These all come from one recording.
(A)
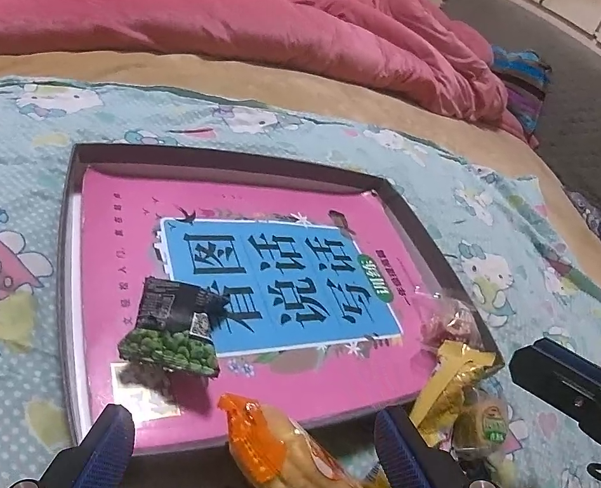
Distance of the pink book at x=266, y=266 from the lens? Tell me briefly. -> Around 281 mm.
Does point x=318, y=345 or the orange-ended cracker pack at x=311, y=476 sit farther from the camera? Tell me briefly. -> Point x=318, y=345 lies farther out.
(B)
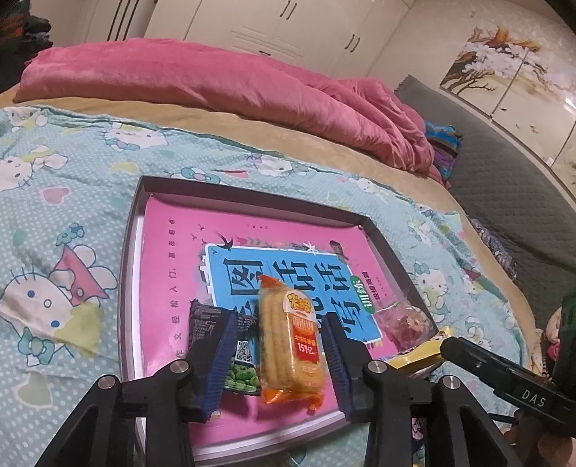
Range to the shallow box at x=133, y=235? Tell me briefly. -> Its depth is about 171 mm.
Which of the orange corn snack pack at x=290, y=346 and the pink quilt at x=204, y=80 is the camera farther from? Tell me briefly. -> The pink quilt is the farther one.
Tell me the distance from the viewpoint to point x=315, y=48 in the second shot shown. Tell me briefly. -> Roughly 2144 mm from the viewpoint.
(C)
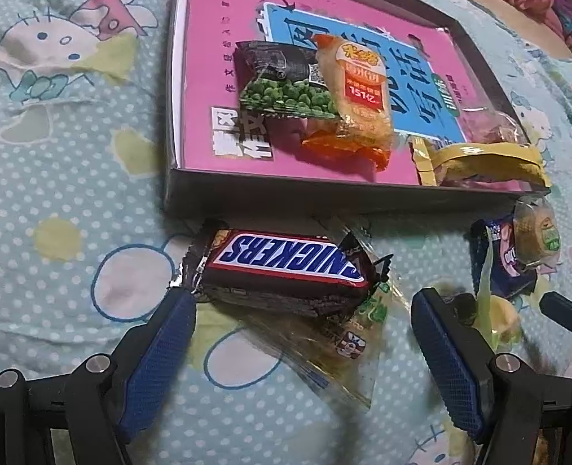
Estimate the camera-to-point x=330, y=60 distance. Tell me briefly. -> 193 mm, roughly.
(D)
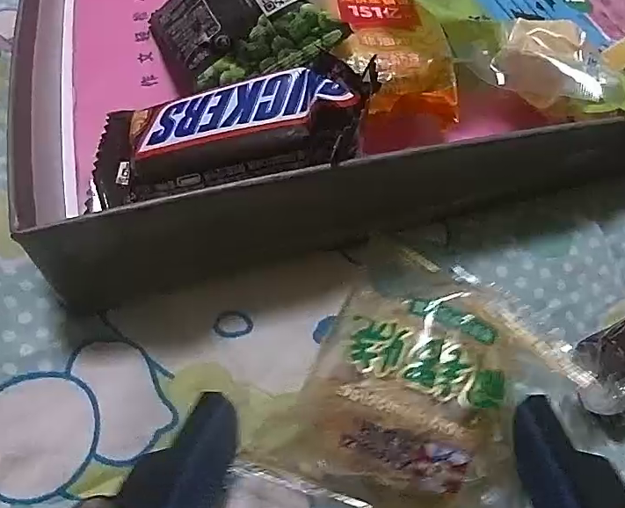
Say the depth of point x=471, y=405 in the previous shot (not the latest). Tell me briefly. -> Around 66 mm.
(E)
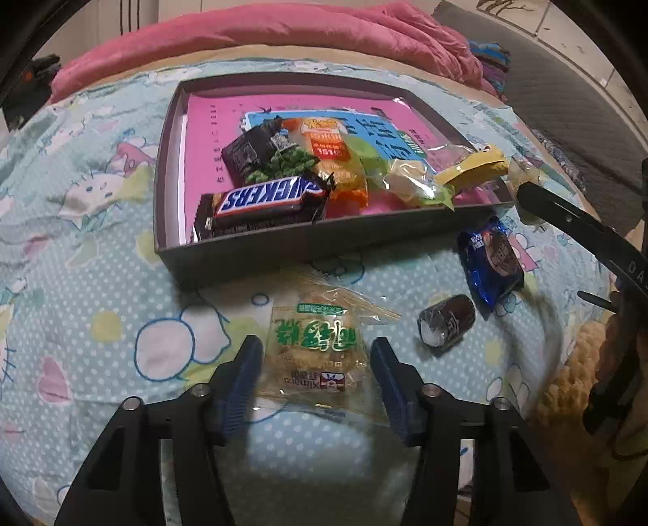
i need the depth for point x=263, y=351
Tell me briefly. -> Estimated at 111 mm.
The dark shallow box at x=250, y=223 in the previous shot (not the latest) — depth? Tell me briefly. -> Estimated at 124 mm.
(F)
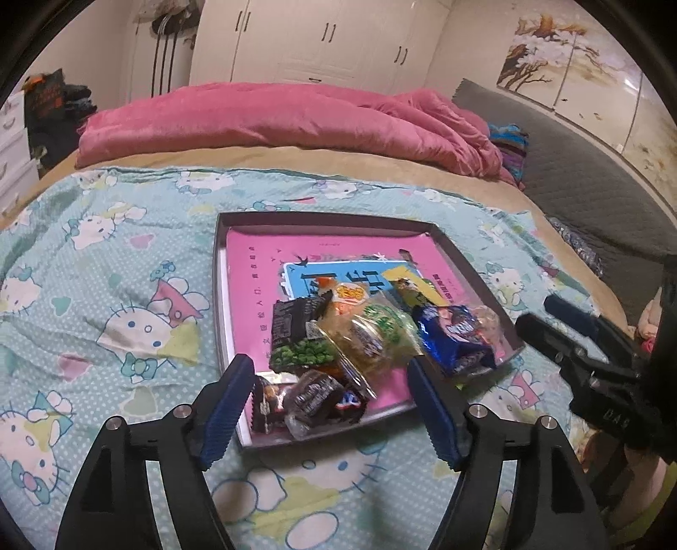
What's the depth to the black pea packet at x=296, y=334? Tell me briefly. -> That's 185 mm.
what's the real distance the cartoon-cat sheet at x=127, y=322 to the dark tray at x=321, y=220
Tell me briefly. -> It comes to 240 mm.
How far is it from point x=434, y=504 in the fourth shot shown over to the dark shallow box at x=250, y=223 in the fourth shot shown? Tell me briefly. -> They're about 75 mm apart.
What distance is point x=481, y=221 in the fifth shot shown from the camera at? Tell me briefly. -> Roughly 176 mm from the viewpoint.
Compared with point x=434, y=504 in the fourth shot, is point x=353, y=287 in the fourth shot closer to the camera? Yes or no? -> no
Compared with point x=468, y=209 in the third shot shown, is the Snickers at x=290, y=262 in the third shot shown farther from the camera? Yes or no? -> no
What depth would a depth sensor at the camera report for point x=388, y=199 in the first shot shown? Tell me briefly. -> That's 404 mm.
